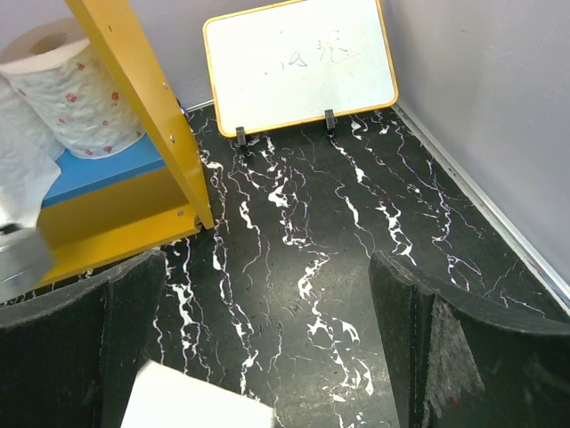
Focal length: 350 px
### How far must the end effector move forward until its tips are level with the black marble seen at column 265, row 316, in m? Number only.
0.090

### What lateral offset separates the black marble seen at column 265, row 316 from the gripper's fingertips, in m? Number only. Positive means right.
-0.014

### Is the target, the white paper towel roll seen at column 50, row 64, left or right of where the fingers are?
left

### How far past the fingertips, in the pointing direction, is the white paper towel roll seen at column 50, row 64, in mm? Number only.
236

